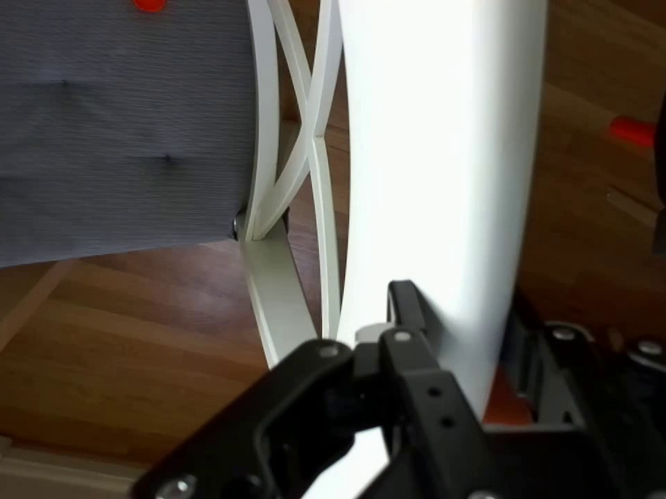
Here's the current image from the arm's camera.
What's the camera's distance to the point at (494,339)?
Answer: about 14.2 centimeters
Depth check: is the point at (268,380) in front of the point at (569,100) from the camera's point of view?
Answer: yep
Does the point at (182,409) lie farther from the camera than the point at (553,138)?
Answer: yep
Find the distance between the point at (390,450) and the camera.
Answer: about 11.0 centimeters
